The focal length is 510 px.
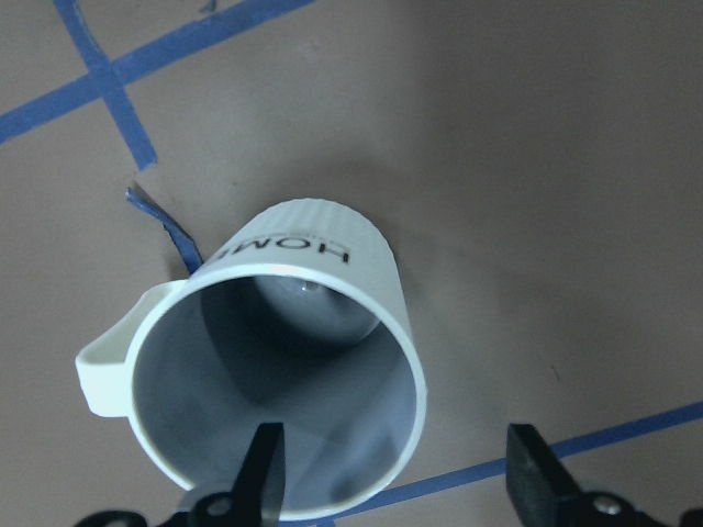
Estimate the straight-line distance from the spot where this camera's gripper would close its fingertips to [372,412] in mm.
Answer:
20

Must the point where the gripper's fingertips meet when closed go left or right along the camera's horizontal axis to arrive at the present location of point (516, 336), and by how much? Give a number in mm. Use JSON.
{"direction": "right", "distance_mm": 63}

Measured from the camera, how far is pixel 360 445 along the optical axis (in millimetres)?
166

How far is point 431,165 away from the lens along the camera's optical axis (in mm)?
211

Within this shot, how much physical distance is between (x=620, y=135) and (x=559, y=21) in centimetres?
5.1

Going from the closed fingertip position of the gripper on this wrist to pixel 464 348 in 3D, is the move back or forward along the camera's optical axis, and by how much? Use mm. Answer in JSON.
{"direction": "forward", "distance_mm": 78}

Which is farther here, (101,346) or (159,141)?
(159,141)

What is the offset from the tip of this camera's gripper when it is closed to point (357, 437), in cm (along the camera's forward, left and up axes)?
(1.1, 1.1, 0.0)

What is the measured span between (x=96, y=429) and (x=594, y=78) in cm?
28.0

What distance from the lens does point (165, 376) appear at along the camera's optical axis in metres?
0.156

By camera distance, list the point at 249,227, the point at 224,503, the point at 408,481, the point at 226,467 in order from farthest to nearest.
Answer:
the point at 408,481 → the point at 249,227 → the point at 226,467 → the point at 224,503

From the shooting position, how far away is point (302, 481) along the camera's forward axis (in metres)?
0.161

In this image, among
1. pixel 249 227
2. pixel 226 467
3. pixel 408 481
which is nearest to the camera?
pixel 226 467

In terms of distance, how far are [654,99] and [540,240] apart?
2.74 inches

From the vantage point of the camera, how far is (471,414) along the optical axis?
0.820 ft

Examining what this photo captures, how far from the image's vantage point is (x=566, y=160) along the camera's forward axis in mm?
209

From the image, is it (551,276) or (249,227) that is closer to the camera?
(249,227)

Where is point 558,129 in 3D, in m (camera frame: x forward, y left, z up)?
(0.205, -0.082, 0.055)

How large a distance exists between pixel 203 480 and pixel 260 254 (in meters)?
0.069

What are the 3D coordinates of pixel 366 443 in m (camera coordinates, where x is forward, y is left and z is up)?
(0.165, -0.004, -0.057)

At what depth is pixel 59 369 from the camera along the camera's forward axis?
0.809ft

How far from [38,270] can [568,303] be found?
239 mm

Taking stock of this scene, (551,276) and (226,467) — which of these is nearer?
(226,467)

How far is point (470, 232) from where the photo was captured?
0.721 ft

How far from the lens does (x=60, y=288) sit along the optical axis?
0.763 feet

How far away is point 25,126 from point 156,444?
14.9cm

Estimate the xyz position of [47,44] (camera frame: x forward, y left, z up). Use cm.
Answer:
(19.9, 12.0, 8.7)
